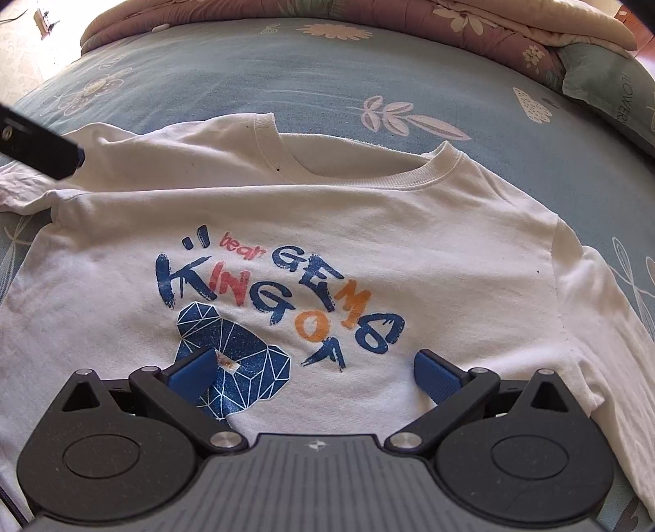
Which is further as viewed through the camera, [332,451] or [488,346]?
[488,346]

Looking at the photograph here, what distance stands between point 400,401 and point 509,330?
0.08 metres

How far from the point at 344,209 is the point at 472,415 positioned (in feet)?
0.49

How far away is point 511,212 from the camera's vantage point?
7.48 inches

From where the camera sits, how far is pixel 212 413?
0.13 metres

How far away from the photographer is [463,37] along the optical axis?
17.70 inches

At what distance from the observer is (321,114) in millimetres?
263

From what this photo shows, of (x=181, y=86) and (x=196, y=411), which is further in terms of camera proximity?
(x=181, y=86)

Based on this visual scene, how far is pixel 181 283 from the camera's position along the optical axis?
0.16m

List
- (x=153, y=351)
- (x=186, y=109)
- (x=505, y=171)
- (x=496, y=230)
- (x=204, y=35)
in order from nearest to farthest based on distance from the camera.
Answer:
(x=153, y=351)
(x=496, y=230)
(x=505, y=171)
(x=186, y=109)
(x=204, y=35)

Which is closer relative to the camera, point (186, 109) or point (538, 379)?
point (538, 379)

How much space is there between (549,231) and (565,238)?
1.8cm

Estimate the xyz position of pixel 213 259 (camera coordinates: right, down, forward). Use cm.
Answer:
(-6.1, -1.3, 17.4)

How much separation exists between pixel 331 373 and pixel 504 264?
0.424ft

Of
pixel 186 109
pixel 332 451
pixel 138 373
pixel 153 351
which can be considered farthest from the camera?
pixel 186 109

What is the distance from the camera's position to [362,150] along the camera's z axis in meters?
0.20

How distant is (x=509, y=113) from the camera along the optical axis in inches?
11.74

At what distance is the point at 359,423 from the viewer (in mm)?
127

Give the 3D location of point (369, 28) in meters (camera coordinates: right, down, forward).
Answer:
(0.115, -0.553, 0.490)

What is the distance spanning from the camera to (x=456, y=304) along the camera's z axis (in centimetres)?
15.6

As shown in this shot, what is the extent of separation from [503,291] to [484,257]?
0.03 meters

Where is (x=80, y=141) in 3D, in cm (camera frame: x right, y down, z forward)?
(-22.8, -13.5, 20.6)

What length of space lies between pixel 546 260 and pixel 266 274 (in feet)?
0.62
